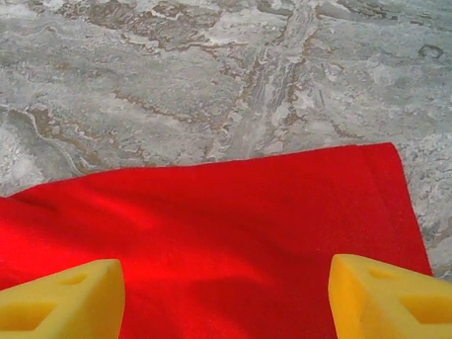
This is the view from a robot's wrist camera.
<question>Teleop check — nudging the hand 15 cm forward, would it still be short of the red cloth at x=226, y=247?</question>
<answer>no</answer>
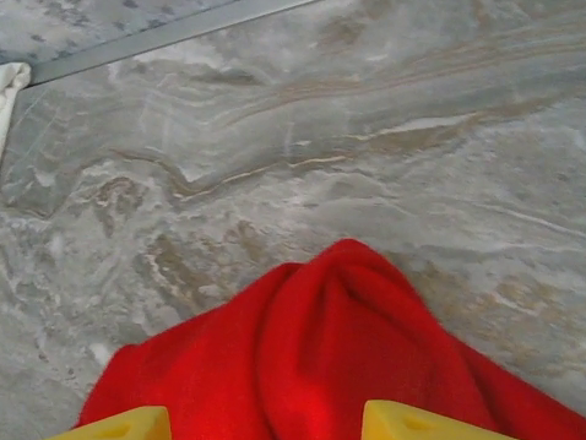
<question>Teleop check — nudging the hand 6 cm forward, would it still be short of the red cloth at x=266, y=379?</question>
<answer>yes</answer>
